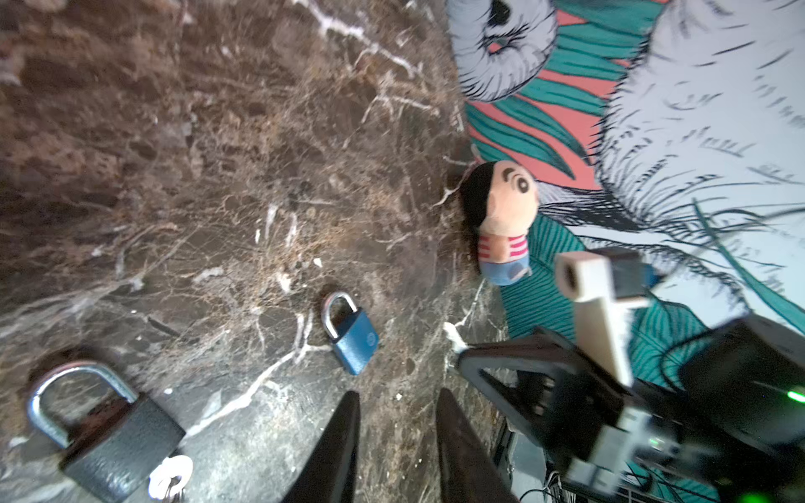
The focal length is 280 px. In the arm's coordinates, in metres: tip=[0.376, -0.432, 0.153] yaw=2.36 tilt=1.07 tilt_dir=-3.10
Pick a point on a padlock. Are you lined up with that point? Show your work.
Padlock: at (353, 338)
Going straight down, the gripper lands at: (231, 367)
Offset right in the image ≈ 0.083 m
Offset up in the image ≈ 0.011 m
Image right, in the arm's axes = (cos(yaw), sin(yaw)) = (cos(2.36), sin(2.36)) = (-0.710, 0.704)
Image up, in the arm's axes = (-sin(yaw), cos(yaw)) = (-0.704, -0.710)
Move = offset right × image right + offset up × image up = 0.083 × (-0.710, 0.704) + 0.011 × (-0.704, -0.710) = (-0.067, 0.051) m
Target = tip + move = (0.376, -0.432) + (-0.067, 0.051) = (0.309, -0.381) m
Length of the move = √((-0.067)² + 0.051²) = 0.084 m
Lined up (within 0.02 m)? 0.084 ≥ 0.02, so no
